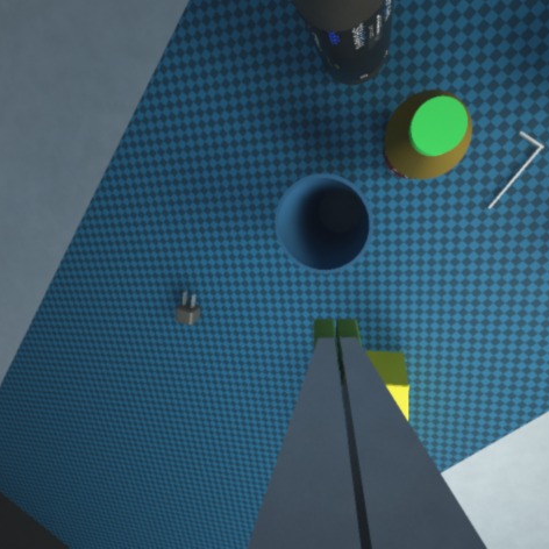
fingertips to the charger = 0.31 metres.
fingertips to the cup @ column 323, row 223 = 0.22 metres.
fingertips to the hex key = 0.27 metres.
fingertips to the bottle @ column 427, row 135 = 0.12 metres.
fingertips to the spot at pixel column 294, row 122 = 0.26 metres.
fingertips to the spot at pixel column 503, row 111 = 0.28 metres.
